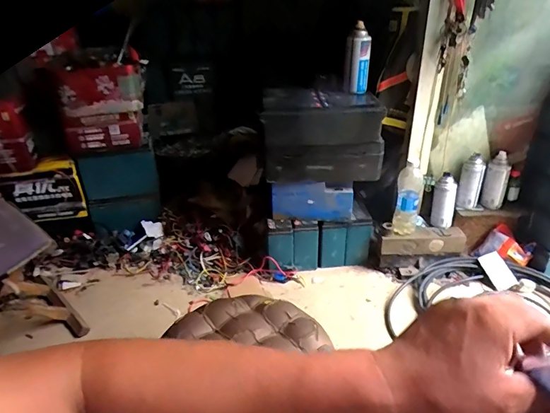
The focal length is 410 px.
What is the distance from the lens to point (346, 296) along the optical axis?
116.6 cm

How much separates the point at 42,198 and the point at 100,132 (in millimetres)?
274

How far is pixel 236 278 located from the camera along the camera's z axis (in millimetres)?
1229

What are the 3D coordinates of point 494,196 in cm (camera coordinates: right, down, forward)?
(66.2, -2.9, 124.1)

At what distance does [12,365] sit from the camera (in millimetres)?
272

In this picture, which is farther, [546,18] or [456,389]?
[546,18]

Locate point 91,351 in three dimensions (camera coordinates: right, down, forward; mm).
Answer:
(-138, 109, 310)

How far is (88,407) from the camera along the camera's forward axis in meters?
0.286

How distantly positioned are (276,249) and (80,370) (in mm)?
959

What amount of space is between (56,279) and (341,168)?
35.33 inches

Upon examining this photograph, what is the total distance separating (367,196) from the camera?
4.675 ft

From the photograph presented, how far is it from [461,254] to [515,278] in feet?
0.499

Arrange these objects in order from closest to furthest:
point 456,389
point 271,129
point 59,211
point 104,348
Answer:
point 456,389 → point 104,348 → point 271,129 → point 59,211

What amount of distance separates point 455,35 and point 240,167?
75.3 cm

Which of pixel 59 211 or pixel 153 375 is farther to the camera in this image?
pixel 59 211

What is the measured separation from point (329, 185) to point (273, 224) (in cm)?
19.8

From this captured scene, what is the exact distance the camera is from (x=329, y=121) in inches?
40.20

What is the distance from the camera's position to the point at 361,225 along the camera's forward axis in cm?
123.5

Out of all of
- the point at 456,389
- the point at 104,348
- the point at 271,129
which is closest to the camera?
the point at 456,389

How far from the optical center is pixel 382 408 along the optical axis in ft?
0.948

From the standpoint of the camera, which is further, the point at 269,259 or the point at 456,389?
the point at 269,259

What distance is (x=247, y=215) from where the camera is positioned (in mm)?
1386

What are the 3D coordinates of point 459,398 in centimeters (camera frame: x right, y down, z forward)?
(12.6, 13.1, 28.1)
